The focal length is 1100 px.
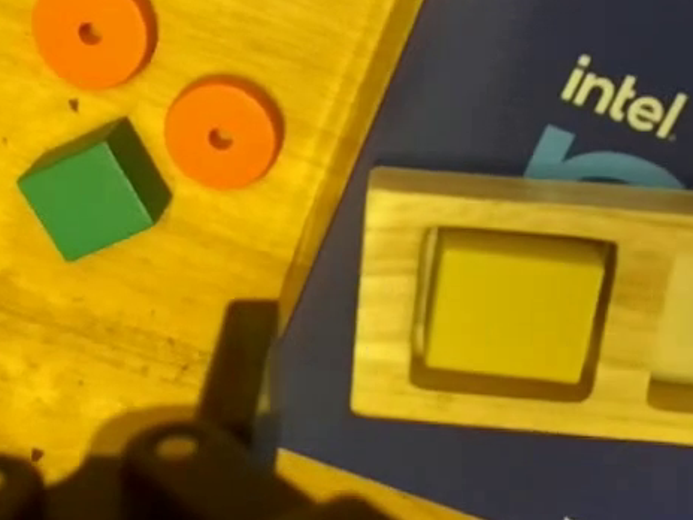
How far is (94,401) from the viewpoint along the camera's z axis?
0.408 metres

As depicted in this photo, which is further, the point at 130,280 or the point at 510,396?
the point at 130,280

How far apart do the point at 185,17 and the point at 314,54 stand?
41mm

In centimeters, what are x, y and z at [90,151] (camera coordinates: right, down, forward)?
(-7.9, -3.4, 33.8)

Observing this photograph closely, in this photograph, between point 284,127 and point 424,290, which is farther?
point 284,127

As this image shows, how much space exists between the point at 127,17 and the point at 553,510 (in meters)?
0.188

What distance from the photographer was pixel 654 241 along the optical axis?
0.703 ft

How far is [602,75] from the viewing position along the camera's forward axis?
0.213 metres

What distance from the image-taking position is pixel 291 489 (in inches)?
4.28

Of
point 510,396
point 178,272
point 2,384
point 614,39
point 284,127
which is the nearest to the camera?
point 614,39

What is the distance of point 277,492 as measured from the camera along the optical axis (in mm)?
108

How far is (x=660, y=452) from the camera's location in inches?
9.95

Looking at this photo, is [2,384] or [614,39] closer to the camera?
[614,39]

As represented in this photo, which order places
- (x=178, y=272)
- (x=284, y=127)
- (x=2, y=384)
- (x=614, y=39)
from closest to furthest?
(x=614, y=39)
(x=284, y=127)
(x=178, y=272)
(x=2, y=384)

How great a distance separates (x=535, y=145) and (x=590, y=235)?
0.85 inches

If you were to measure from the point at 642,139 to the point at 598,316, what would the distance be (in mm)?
38

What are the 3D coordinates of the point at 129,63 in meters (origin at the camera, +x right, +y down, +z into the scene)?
(-0.067, -0.061, 0.337)

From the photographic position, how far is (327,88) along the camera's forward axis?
345 millimetres

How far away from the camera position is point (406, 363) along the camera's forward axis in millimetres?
231

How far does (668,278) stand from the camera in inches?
8.65

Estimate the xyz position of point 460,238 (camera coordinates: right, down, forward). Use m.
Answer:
(0.023, -0.004, 0.217)

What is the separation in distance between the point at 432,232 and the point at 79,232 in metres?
0.165

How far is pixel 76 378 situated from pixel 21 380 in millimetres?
21
